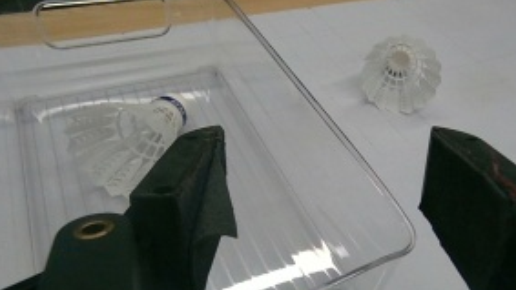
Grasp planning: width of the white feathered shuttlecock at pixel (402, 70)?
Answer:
~6.1 cm
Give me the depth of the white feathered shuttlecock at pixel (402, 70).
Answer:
~32.4 cm
